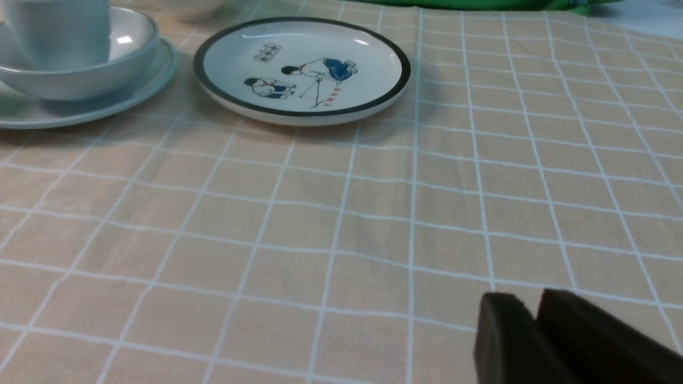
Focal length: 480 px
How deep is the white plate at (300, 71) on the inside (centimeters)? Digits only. 2
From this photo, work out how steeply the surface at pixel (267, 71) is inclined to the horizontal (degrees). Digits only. 1
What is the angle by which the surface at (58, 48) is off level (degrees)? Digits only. 86
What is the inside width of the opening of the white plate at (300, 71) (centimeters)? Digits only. 18
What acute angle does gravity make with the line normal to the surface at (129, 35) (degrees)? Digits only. 54
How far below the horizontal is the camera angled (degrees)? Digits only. 42
